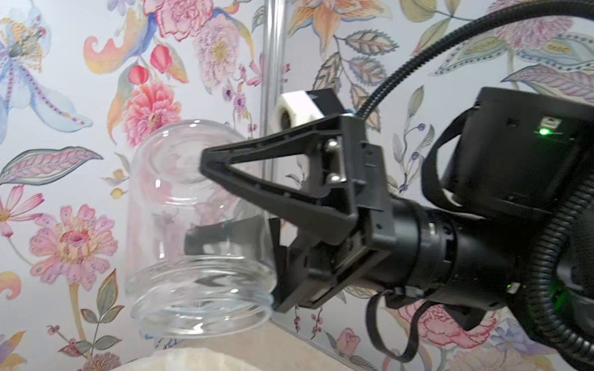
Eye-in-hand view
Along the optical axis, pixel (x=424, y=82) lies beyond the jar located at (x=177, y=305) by 21.2 in.
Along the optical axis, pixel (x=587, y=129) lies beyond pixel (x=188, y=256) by 1.4 in.
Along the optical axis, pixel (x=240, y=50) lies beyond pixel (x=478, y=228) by 22.0 in.
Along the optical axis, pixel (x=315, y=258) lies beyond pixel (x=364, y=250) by 1.1 in.
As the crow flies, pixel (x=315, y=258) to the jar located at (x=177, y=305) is 3.2 in.
